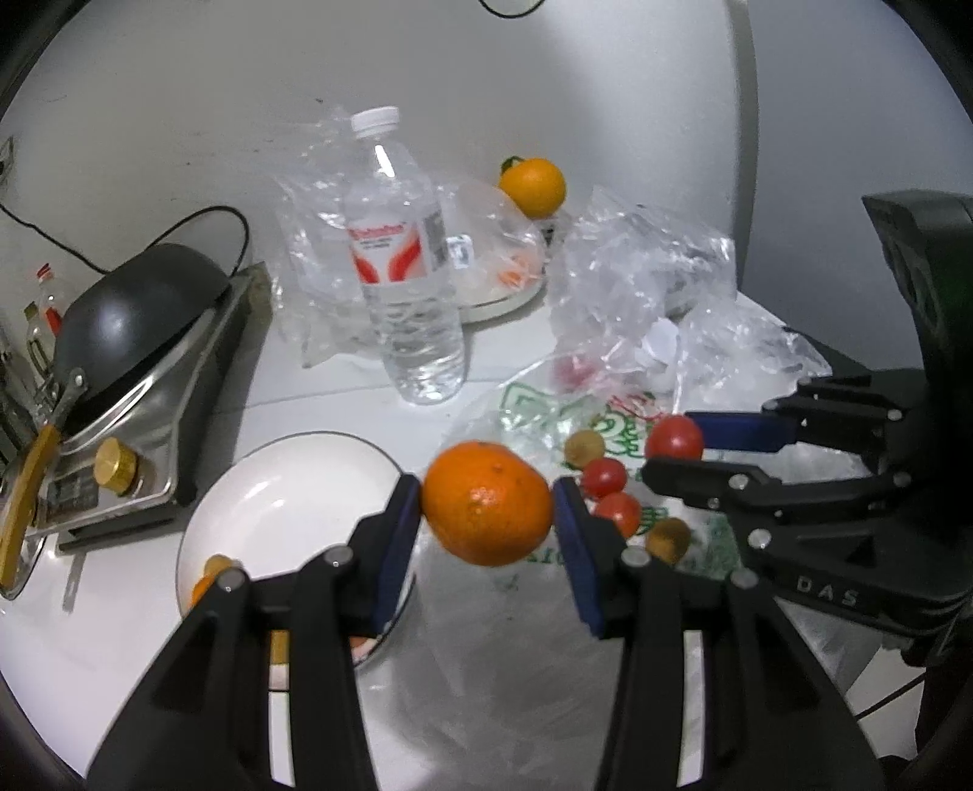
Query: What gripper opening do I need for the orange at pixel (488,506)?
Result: 4.2cm
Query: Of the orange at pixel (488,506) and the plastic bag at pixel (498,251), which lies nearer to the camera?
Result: the orange
